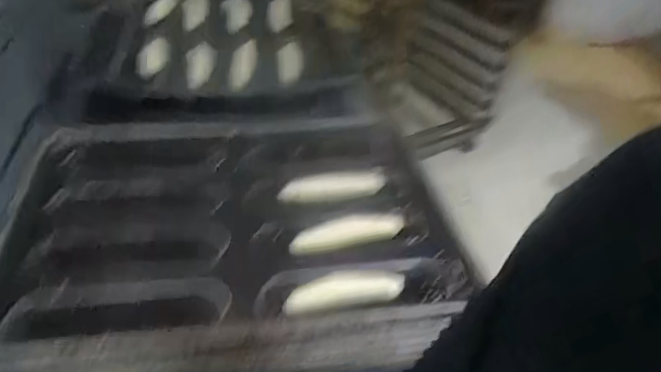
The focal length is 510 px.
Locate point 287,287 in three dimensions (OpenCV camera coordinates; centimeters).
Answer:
(-4.7, 11.1, 55.7)

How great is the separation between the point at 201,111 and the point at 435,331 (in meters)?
0.602

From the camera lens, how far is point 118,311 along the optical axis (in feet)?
1.746

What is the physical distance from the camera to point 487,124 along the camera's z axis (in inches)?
98.76

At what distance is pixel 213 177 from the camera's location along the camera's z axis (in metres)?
0.737

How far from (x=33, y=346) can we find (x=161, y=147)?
375 millimetres

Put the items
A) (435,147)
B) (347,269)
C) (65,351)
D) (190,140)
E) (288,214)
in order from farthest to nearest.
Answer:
(435,147)
(190,140)
(288,214)
(347,269)
(65,351)

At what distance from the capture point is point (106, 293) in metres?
0.535

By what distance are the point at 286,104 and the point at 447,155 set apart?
157.3 centimetres

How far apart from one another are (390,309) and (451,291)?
0.081 m

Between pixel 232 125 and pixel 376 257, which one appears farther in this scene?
pixel 232 125

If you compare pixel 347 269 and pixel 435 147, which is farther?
pixel 435 147

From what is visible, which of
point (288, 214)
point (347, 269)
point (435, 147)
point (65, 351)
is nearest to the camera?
point (65, 351)

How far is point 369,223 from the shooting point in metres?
0.631

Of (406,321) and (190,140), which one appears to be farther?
(190,140)

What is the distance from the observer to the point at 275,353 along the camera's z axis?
512 millimetres

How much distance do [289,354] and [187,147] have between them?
0.405 metres

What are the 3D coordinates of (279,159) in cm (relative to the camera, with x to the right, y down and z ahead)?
(-7.9, -4.2, 79.4)

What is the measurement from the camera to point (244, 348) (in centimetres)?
50.2

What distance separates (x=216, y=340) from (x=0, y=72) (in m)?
0.509

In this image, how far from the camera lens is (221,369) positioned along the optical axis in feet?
1.680

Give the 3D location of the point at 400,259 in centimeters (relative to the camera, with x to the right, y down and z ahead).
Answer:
(8.2, 8.6, 59.3)

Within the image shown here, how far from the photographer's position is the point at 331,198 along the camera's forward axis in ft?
2.309
